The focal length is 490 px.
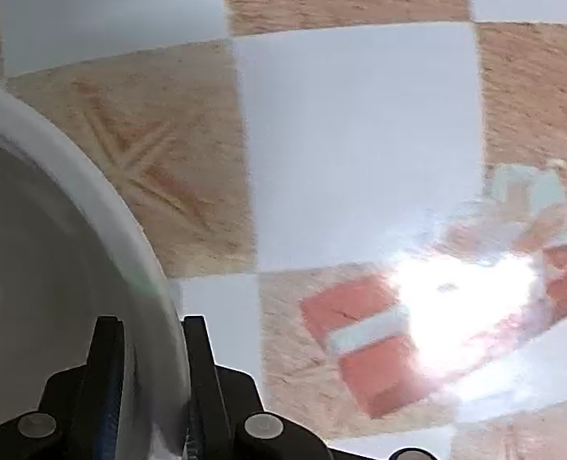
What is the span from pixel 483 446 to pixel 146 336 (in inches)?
5.44

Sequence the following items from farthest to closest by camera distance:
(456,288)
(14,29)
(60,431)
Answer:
(456,288) → (14,29) → (60,431)

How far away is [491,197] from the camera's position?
0.133 m

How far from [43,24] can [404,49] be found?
98 mm

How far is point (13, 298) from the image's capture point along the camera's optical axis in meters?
0.125

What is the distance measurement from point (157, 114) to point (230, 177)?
0.025 meters

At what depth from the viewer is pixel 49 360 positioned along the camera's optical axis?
0.424ft

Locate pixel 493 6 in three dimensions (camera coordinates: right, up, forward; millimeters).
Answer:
(62, 59, 118)

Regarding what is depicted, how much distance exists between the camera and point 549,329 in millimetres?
146

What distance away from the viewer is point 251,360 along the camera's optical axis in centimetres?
14.4

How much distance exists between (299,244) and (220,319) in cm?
3.1

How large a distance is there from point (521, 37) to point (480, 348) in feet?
0.302

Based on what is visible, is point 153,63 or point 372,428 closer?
point 153,63

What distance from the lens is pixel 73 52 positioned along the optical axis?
0.117m

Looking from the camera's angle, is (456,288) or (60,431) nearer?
(60,431)

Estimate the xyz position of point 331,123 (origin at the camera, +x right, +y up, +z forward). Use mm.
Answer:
(13, 27, 126)

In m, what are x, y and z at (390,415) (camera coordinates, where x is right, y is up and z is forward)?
(0.038, -0.060, 0.152)

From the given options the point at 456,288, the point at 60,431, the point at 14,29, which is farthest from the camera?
the point at 456,288

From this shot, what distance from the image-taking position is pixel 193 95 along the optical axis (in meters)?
0.122

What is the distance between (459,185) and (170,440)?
98mm

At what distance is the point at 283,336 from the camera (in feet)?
0.466

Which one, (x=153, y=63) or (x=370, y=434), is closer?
(x=153, y=63)

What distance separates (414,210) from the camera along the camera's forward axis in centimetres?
13.3
